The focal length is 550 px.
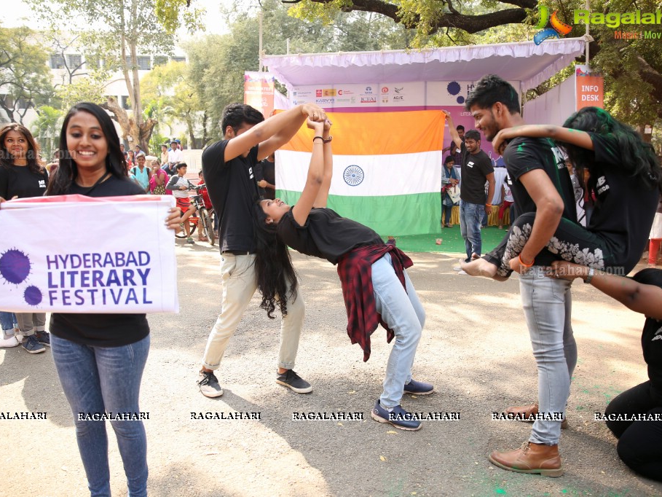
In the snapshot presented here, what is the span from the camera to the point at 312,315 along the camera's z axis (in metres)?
5.79

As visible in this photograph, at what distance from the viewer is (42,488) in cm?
288

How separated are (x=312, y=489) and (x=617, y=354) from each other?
3.09m

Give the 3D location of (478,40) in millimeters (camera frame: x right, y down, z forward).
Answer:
(5864, -8246, 21656)

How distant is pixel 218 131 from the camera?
34320mm

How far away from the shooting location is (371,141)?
9.20 meters

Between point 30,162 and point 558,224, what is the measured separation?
14.2ft

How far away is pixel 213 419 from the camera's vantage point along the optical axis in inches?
142

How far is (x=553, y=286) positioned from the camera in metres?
2.83

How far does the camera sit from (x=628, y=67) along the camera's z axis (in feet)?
33.4

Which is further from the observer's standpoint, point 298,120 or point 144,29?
point 144,29

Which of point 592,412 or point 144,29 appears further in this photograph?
point 144,29

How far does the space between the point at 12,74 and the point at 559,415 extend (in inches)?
1756

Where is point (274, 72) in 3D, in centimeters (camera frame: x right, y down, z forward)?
(-136, -428, 1330)

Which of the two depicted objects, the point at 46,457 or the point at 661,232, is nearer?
the point at 46,457

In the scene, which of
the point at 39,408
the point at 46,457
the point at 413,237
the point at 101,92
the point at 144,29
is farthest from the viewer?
the point at 101,92

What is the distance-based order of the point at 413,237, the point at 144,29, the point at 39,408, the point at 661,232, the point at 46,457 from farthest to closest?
the point at 144,29
the point at 413,237
the point at 661,232
the point at 39,408
the point at 46,457

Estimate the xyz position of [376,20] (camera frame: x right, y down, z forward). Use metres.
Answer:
(2.18, -10.81, 25.96)

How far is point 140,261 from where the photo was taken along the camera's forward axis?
90.1 inches

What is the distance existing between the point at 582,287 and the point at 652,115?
868 centimetres

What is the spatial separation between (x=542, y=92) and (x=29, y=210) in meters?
17.7

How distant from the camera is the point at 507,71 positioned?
13.9m

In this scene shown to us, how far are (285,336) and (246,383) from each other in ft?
1.72
